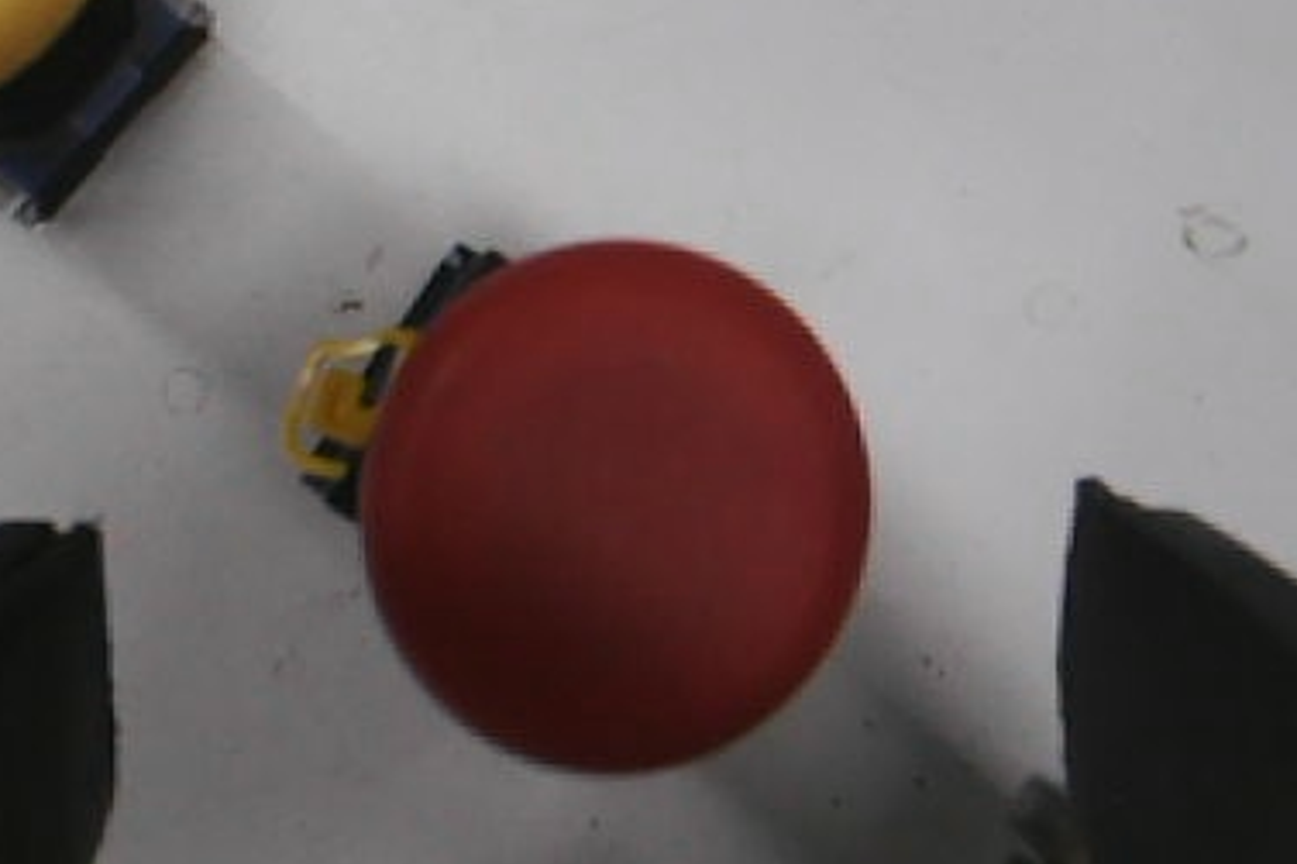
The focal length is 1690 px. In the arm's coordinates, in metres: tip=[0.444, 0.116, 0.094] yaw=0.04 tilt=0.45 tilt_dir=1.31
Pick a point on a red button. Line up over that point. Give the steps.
Red button: pixel (617, 500)
Spot straight below the gripper: (569, 713)
Error right in the picture: about 0.004 m
Error up in the picture: about 0.015 m
Picture right, in the arm's axes = (cos(yaw), sin(yaw)) = (cos(0.04), sin(0.04)) = (0.999, 0.040)
Picture up, in the arm's axes = (-sin(yaw), cos(yaw)) = (-0.040, 0.999)
Move = error right * picture right + error up * picture up = 0.004 * (0.999, 0.040) + 0.015 * (-0.040, 0.999) = (0.003, 0.015) m
Target = tip + move = (0.444, 0.116) + (0.003, 0.015) = (0.447, 0.131) m
Length of the move = sqrt(0.003^2 + 0.015^2) = 0.015 m
Already lined up (within 0.02 m)? 0.015 < 0.02, so yes
